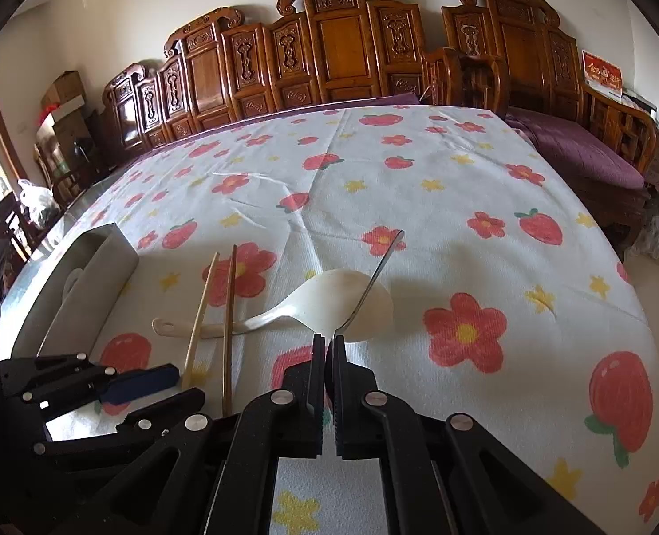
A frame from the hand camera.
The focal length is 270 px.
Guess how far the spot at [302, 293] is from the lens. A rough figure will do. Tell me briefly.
Roughly 16cm from the viewpoint.
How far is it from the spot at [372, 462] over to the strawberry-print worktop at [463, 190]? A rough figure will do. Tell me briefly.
Somewhere around 25cm.
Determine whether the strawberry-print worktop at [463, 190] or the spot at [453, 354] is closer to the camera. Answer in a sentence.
The spot at [453, 354] is the nearer one.
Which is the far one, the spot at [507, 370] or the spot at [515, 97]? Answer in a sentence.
The spot at [515, 97] is the more distant one.
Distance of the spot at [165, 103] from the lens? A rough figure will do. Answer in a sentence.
It's roughly 116cm from the lens.
